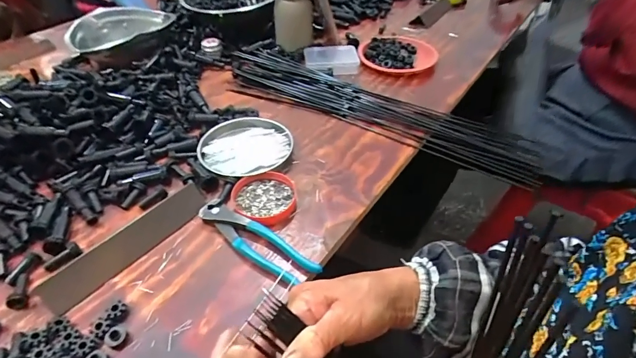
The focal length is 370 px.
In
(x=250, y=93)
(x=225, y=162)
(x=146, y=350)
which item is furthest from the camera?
(x=250, y=93)

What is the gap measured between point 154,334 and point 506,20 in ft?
3.417

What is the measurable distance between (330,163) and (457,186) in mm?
1110

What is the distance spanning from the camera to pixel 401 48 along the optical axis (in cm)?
78.4

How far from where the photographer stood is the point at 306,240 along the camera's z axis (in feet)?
1.451

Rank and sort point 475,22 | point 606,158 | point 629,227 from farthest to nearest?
point 475,22 → point 606,158 → point 629,227

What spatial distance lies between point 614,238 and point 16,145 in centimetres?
68.0

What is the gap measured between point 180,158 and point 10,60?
2.001 feet

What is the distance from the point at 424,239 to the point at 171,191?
3.831ft

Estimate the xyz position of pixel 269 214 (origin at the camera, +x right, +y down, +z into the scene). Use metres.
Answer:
(-0.061, 0.045, 0.468)

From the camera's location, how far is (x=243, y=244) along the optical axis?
1.388 ft

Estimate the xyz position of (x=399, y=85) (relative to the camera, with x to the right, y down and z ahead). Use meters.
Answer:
(0.157, -0.180, 0.722)

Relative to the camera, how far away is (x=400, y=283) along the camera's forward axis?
329 millimetres

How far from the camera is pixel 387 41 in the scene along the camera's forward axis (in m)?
0.806

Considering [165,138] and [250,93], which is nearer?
[165,138]

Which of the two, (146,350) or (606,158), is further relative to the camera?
(606,158)

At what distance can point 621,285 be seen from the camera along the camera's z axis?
21.9 centimetres

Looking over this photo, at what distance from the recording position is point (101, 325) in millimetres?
356

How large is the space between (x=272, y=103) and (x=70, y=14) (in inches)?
76.36

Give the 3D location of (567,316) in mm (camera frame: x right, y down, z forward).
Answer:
(160, 88, 239)

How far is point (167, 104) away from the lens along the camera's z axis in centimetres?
62.7

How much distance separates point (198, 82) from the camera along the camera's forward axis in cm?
72.4

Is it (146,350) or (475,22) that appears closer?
(146,350)
